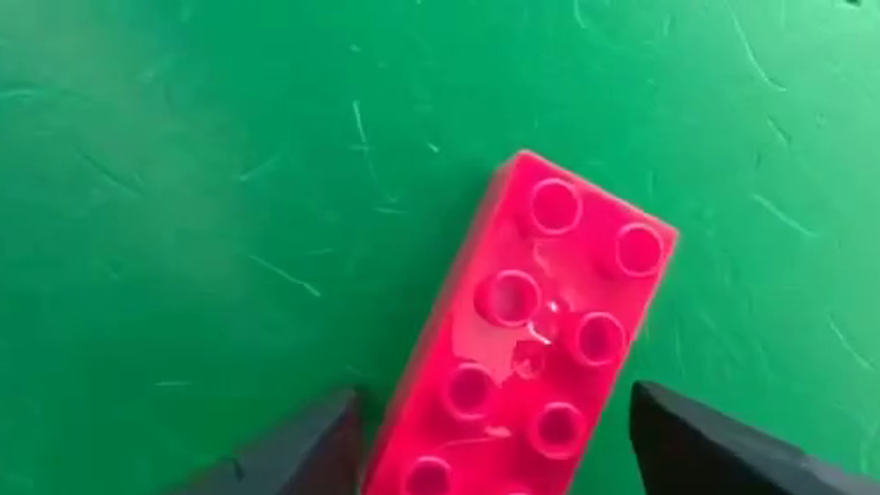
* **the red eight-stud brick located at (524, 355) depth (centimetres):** 9
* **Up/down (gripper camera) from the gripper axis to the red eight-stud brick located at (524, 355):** up
